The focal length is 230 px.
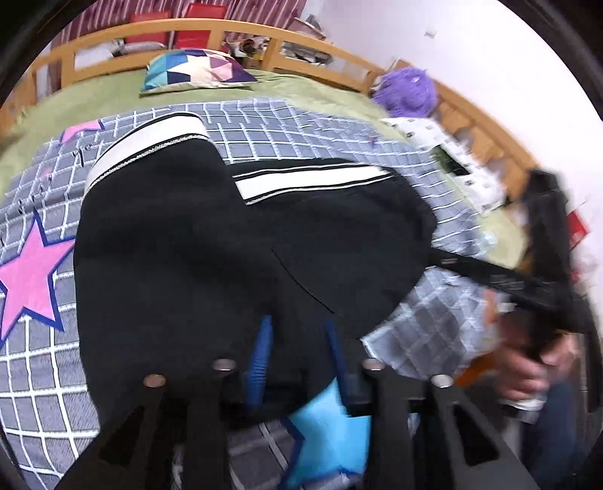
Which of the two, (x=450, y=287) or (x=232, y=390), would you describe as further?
(x=450, y=287)

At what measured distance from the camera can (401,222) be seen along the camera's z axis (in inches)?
12.48

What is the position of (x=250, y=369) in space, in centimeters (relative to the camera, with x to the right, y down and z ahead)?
(-1.7, 3.9, 7.7)

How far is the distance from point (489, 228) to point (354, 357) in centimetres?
87.6

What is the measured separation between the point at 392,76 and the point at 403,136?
512 mm

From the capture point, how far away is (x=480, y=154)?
869mm

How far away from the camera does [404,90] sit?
92.5cm

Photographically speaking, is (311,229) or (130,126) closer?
(311,229)

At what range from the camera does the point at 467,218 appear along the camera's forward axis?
1.550ft

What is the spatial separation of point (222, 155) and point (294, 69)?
37.95 inches

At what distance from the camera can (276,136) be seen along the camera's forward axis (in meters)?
0.40

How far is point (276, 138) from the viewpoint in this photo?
391 millimetres

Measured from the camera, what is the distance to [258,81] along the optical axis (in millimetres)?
678

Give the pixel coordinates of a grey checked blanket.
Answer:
(38, 377)

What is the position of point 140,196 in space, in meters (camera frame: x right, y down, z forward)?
(-0.116, -0.048, 0.138)

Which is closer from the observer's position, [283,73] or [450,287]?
[450,287]

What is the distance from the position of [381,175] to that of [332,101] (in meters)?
0.68

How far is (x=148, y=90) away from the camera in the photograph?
1.336 ft
